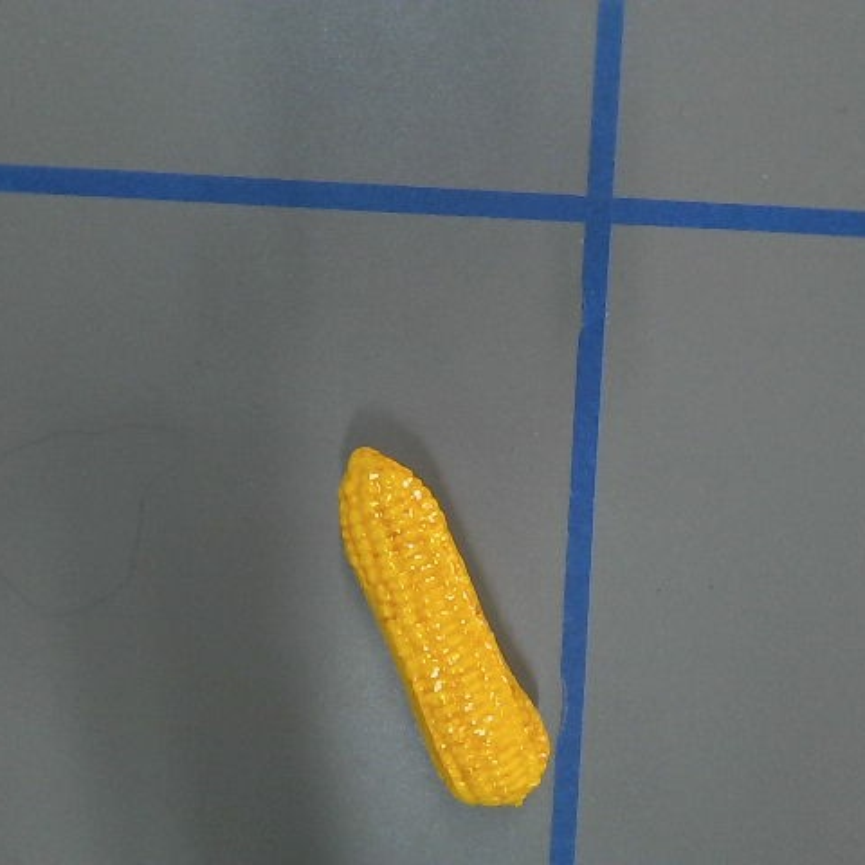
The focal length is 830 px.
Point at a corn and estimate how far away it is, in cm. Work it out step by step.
Pixel: (483, 730)
Edges: (351, 457), (517, 805)
Apparent size = sqrt((517 - 351)**2 + (805 - 457)**2) = 386 px
Physical size ~ 13.6 cm
Distance = focal length * physical size / apparent size = 830 * 13.6 / 386 = 29.2 cm
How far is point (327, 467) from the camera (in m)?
0.32
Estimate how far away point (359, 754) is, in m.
0.33
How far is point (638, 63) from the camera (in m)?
0.31
